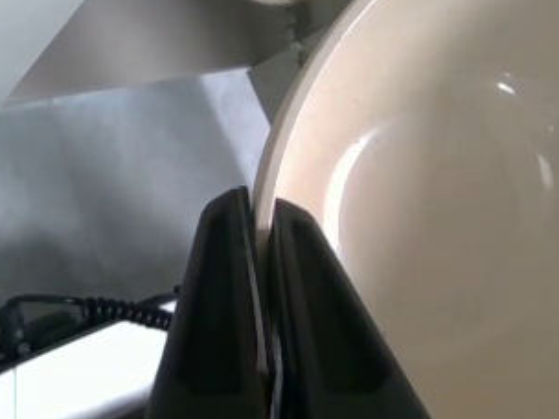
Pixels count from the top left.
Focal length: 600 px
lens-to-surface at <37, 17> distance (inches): 14.6
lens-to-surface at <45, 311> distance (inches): 22.3
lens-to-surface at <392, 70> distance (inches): 6.1
